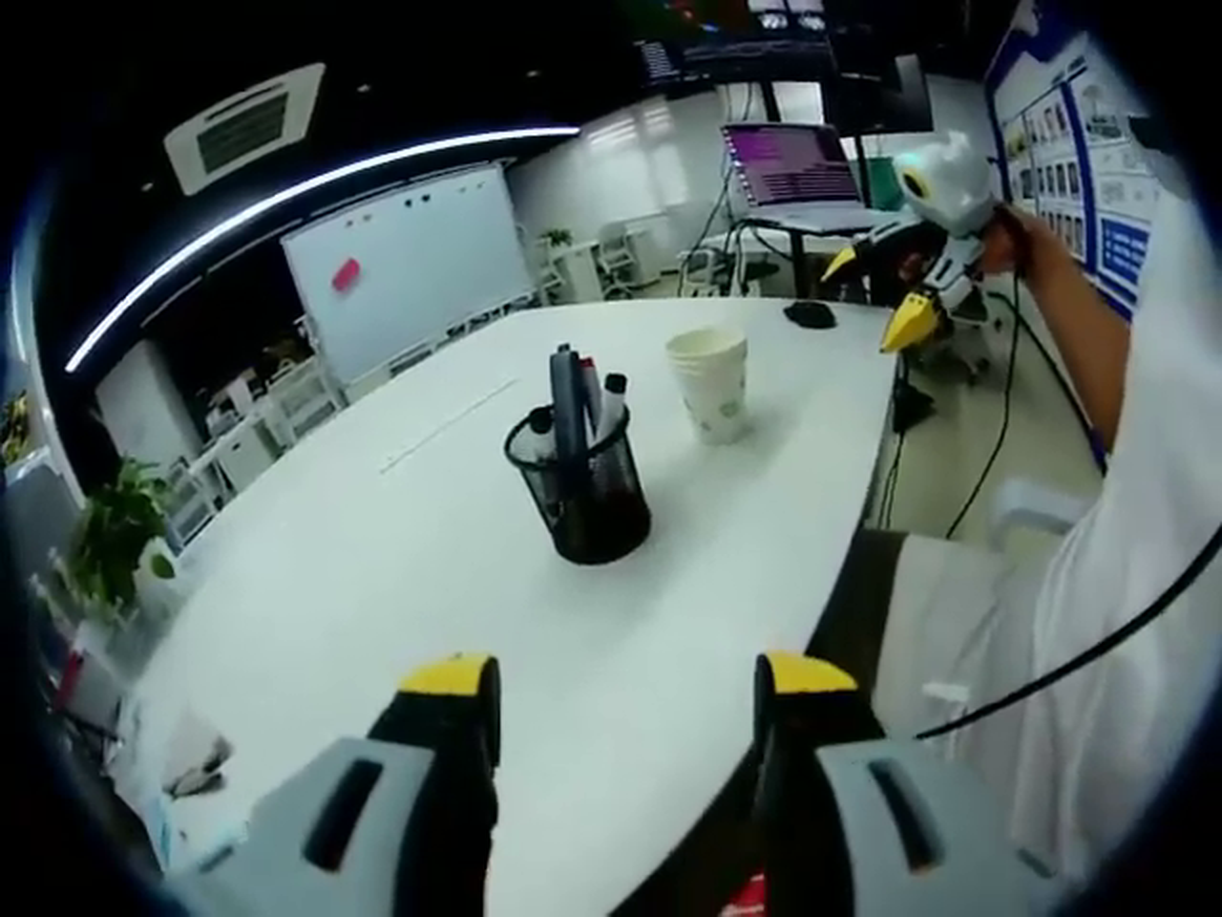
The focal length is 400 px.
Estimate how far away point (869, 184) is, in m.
1.009
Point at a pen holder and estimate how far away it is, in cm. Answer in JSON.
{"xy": [592, 505], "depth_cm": 26.2}
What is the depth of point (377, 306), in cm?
110.2
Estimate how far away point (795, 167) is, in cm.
67.2
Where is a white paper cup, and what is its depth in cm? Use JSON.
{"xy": [707, 377], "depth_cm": 33.0}
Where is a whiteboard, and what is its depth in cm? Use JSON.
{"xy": [434, 249], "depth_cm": 118.3}
